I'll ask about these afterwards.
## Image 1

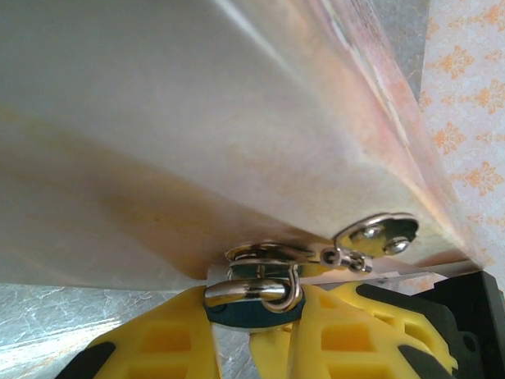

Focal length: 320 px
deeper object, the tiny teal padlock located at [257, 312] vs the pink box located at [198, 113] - The tiny teal padlock.
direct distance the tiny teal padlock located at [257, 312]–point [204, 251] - 2 centimeters.
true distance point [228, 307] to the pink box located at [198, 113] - 5 centimeters.
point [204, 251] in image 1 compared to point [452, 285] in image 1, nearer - Point [204, 251] in image 1.
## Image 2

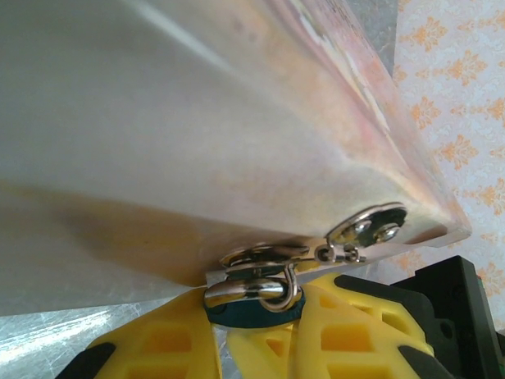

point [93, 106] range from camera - 4 centimeters.
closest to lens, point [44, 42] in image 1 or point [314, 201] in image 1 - Point [44, 42] in image 1.
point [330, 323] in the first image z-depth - 7 centimeters.
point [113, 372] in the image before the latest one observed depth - 6 centimeters.
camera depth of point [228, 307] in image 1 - 8 centimeters.
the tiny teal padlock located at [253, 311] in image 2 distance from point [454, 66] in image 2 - 65 centimeters.
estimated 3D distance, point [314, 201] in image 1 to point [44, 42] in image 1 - 5 centimeters.
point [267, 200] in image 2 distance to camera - 6 centimeters.
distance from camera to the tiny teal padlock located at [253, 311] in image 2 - 8 centimeters.
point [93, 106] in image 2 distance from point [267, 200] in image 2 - 4 centimeters.
